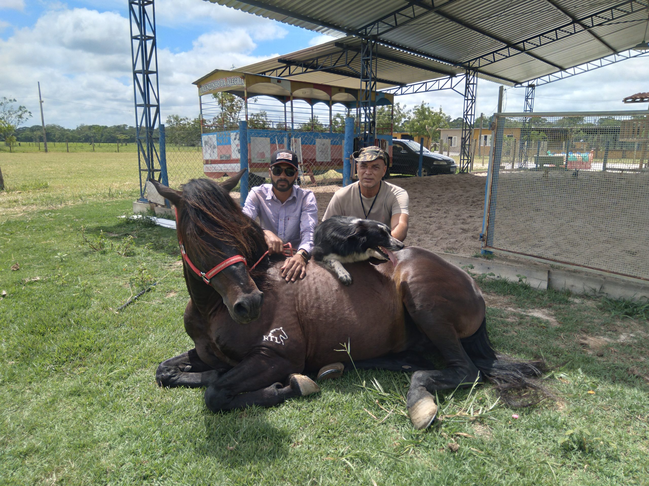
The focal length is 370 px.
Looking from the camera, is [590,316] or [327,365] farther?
[590,316]

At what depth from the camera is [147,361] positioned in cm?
309

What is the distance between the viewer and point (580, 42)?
16984 mm

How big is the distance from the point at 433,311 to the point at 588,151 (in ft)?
11.1

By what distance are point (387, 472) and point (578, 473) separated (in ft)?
3.36

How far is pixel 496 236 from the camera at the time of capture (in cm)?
551

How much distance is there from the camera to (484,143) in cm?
2862

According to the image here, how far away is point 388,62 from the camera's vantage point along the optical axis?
1598 cm

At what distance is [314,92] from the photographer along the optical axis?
14602mm

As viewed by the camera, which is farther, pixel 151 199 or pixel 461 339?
pixel 151 199

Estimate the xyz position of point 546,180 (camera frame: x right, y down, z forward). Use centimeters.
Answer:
(304, -85, 514)

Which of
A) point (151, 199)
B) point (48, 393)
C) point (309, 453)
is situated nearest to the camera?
point (309, 453)

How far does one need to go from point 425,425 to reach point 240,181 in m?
6.94

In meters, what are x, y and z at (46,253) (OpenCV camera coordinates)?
(-4.54, 0.17, 6.12)

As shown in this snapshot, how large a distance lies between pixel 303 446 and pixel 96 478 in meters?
1.10

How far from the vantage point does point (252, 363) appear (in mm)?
2559

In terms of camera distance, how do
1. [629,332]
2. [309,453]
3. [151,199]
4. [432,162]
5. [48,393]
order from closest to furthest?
[309,453], [48,393], [629,332], [151,199], [432,162]

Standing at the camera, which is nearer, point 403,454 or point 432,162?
point 403,454

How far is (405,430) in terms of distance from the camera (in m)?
2.32

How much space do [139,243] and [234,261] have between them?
557 cm

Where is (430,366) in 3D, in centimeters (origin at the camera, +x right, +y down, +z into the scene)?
(84, 98, 296)

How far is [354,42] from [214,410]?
1394cm

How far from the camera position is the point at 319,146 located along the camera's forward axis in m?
13.4
